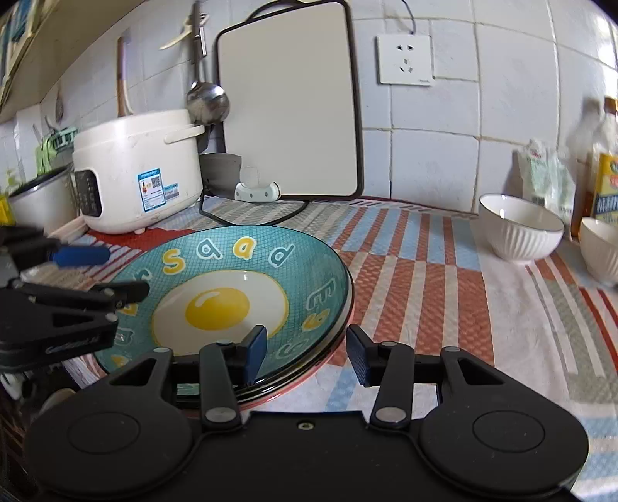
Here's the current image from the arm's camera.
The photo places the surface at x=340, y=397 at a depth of 17.0 cm.
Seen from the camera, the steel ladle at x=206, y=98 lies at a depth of 44.8 cm.
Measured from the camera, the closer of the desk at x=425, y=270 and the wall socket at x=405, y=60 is the desk.
